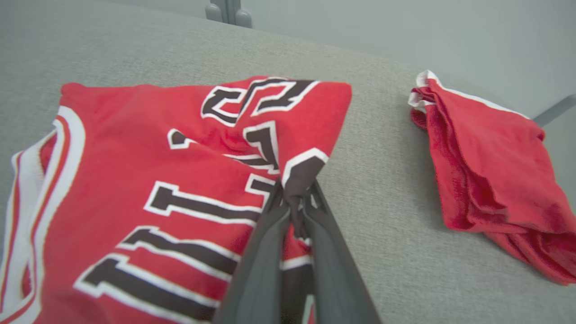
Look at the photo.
[INFO] the surface at (445, 27) range from camera (cm): 50
[INFO] camera range gap the surface at (42, 68) over the surface at (440, 169) (cm): 4
[INFO] depth order the surface at (392, 312) vs the surface at (431, 167) - farther: surface at (431, 167)
